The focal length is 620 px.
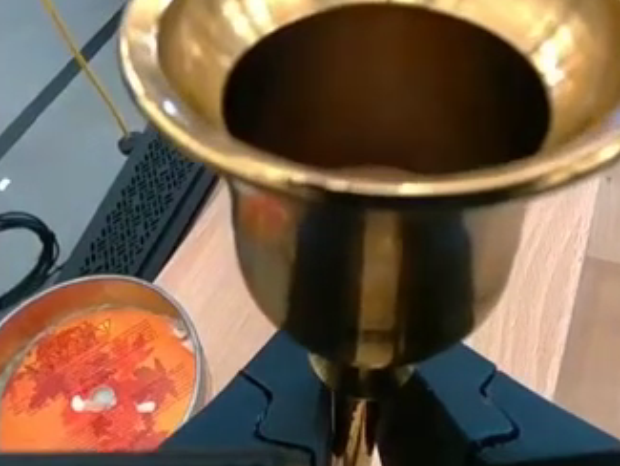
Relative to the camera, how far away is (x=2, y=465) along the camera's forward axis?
0.04 metres

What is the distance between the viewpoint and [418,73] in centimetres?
8.2

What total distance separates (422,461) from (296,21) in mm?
58

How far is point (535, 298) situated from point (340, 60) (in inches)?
9.99

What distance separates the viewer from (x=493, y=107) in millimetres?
79

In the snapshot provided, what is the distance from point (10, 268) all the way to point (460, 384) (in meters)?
1.71

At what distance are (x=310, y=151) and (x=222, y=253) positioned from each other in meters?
0.24

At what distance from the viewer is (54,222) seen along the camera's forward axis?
1721mm

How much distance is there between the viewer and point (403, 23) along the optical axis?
3.15 inches

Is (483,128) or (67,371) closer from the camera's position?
(483,128)

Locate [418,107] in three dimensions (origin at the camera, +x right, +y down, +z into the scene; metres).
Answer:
(0.015, -0.017, 0.085)

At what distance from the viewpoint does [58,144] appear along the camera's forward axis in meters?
1.93

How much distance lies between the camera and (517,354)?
28.8 cm

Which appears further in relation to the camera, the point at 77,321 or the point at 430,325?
the point at 77,321

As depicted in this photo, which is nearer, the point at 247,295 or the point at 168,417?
the point at 168,417

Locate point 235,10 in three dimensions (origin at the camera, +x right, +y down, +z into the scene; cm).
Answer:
(-0.9, -2.8, 7.5)

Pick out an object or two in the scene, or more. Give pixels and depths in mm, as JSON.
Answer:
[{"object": "brass cup", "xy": [405, 105], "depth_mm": 85}]

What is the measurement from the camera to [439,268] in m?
0.06
